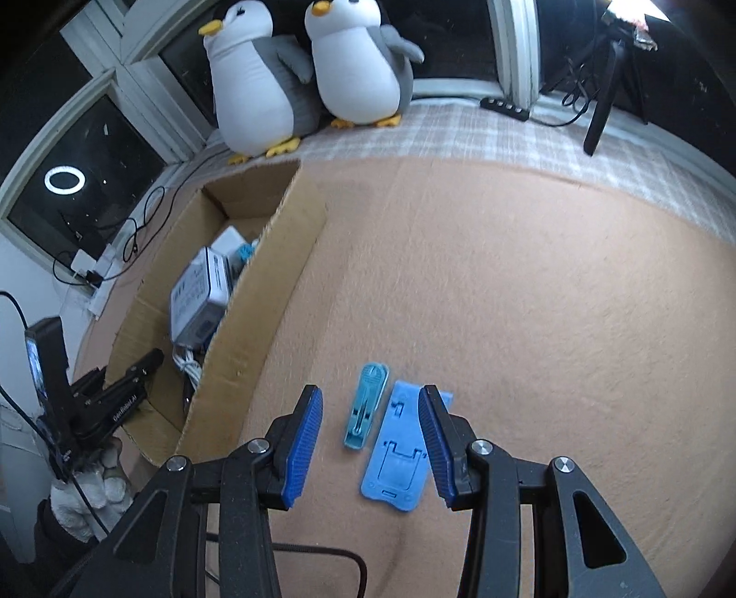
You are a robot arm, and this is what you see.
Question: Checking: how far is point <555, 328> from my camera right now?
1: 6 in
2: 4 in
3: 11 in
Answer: 1

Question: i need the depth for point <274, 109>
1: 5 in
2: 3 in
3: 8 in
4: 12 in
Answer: 4

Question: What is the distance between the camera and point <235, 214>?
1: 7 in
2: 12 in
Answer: 2

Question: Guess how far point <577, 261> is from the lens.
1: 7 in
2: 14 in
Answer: 1

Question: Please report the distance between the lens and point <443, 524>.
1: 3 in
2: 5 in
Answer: 2

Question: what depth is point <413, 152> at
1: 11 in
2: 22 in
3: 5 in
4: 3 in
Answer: 1

